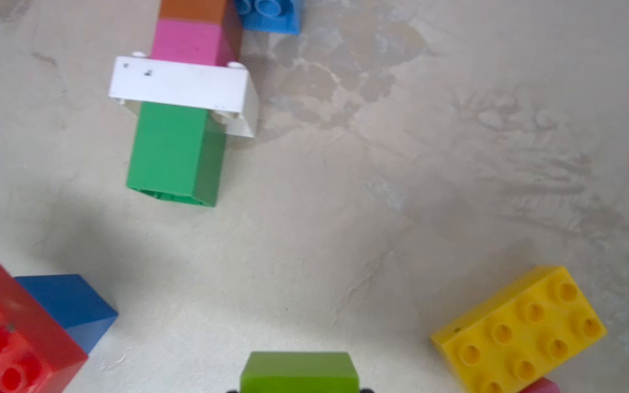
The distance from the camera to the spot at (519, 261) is 17 cm.
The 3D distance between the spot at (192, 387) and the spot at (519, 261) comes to 18 cm.
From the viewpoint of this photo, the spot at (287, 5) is 19 cm away.
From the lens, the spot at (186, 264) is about 18 cm away.
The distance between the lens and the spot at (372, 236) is 18 cm.
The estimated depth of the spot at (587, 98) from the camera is 19 cm.
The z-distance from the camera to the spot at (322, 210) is 18 cm.
